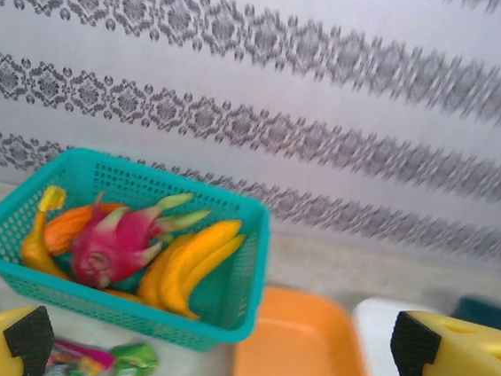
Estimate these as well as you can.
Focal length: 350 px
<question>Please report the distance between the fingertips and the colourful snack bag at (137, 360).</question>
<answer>375 mm</answer>
